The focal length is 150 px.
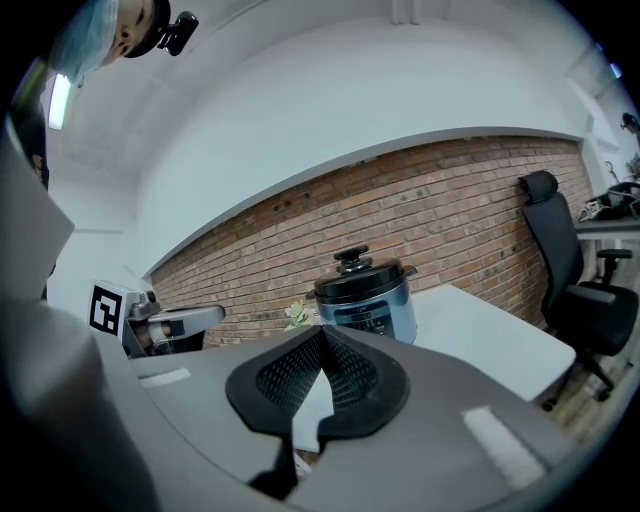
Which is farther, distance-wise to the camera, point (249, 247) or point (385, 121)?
point (249, 247)

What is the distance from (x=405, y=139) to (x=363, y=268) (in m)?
0.611

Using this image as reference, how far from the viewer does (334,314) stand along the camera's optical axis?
29.9 cm

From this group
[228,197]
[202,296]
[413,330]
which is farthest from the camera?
[202,296]

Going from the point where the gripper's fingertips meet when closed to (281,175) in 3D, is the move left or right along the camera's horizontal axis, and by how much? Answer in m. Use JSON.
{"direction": "left", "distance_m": 0.184}

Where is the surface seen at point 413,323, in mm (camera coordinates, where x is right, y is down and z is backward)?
(217, 166, -311)

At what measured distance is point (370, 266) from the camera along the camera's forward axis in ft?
1.131

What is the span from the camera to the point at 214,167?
751 millimetres

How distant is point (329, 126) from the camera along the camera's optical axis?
0.572 m

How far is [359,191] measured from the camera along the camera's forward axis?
68.7 cm

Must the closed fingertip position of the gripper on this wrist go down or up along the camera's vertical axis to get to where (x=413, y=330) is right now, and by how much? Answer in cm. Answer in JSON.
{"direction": "down", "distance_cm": 13.0}

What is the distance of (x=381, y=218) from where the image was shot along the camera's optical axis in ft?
2.185

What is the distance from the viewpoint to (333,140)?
1.874 ft

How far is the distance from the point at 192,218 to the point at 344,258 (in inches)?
41.45

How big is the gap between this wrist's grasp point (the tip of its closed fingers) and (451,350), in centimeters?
36.2

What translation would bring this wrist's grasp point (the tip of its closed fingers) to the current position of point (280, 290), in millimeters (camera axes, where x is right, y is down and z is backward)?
(-230, 151, -712)

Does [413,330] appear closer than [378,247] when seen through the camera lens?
Yes

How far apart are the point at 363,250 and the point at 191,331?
37.3 cm

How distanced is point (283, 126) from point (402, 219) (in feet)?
2.478

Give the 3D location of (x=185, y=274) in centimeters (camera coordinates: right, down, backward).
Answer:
(-124.8, 18.5, -109.0)

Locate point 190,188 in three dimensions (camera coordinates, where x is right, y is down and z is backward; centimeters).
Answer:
(-94.1, -46.8, -82.2)

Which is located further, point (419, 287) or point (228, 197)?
point (228, 197)

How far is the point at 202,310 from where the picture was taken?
0.153 metres

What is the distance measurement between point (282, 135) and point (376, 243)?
2.329 ft

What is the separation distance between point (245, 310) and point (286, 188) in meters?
0.796

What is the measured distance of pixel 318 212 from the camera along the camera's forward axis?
2.439 ft

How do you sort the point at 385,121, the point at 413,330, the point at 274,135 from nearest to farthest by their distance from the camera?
the point at 413,330
the point at 385,121
the point at 274,135
